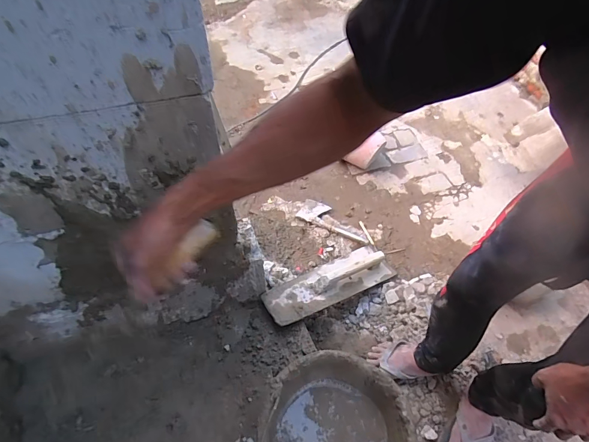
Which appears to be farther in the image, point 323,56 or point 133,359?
point 323,56

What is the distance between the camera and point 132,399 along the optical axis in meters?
0.776

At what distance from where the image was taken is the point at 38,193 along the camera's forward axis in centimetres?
54.0

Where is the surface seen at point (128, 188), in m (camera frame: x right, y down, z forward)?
(-0.263, -0.052, 0.587)

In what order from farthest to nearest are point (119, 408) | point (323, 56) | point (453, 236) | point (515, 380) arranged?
point (323, 56), point (453, 236), point (119, 408), point (515, 380)

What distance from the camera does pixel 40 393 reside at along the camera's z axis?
0.740 m

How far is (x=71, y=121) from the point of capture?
1.579 feet

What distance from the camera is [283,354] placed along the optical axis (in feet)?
2.928

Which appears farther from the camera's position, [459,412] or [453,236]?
[453,236]

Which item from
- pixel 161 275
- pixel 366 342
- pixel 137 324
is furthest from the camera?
pixel 366 342

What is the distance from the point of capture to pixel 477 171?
1527 millimetres

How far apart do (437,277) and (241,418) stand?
80.1 cm

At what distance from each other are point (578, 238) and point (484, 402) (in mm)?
564

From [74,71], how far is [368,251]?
101.7 cm

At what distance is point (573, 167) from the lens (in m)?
0.455

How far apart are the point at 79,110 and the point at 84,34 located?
100mm

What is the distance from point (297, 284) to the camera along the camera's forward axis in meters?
1.025

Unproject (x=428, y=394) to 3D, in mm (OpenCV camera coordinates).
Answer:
(375, 484, 939)

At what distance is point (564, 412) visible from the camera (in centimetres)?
48.0

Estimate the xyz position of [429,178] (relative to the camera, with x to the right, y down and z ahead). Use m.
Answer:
(0.612, -0.191, 1.517)

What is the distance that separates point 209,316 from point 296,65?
1575 mm

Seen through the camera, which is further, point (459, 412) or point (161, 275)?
point (459, 412)

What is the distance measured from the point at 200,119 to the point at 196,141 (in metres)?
0.040
